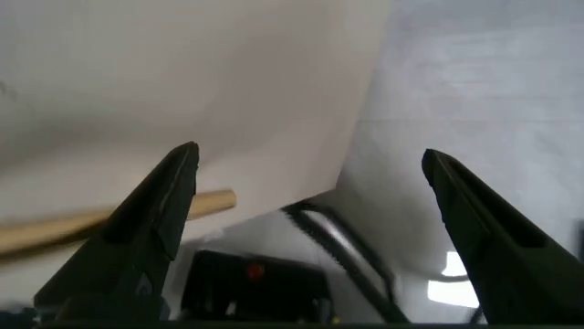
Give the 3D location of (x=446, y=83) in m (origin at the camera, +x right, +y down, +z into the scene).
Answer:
(0.333, -0.171, 0.632)

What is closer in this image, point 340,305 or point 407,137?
point 340,305

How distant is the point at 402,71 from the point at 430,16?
127 mm

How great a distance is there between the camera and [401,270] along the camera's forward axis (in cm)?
67.2

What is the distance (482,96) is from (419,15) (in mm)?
221

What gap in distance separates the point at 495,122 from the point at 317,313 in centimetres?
50.9

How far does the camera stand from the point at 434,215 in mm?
647

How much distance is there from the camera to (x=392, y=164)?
0.674m

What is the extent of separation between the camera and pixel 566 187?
1.826ft

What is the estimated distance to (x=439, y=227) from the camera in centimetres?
64.3

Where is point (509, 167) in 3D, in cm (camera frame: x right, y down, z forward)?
(43.8, 0.8, 59.0)

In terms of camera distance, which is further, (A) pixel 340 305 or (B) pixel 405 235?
(B) pixel 405 235

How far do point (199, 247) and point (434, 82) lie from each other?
0.596 m

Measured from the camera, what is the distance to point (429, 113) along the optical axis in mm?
645

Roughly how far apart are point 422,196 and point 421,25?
37.7 cm

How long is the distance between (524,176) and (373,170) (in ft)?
0.949

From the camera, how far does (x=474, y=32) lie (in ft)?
2.007

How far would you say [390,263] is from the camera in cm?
68.2

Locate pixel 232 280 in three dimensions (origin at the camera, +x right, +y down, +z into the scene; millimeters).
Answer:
(-104, 206, 527)

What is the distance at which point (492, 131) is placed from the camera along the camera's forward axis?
23.66 inches
